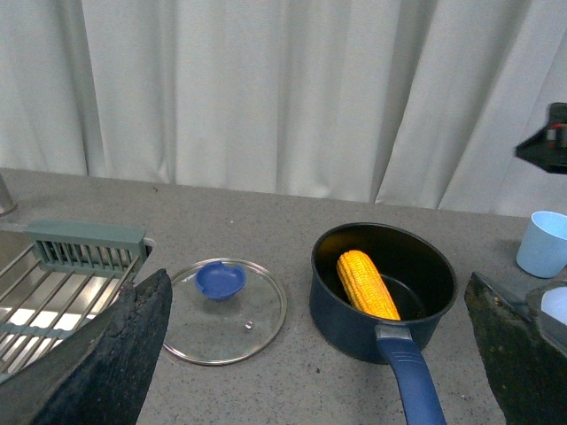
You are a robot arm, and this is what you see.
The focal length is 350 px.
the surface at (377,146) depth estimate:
64.5 centimetres.
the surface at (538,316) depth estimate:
7.7 centimetres.
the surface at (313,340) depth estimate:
42.6 centimetres.
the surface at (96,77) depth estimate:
60.1 centimetres.
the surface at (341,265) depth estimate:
47.2 centimetres.
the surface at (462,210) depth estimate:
70.7 centimetres.
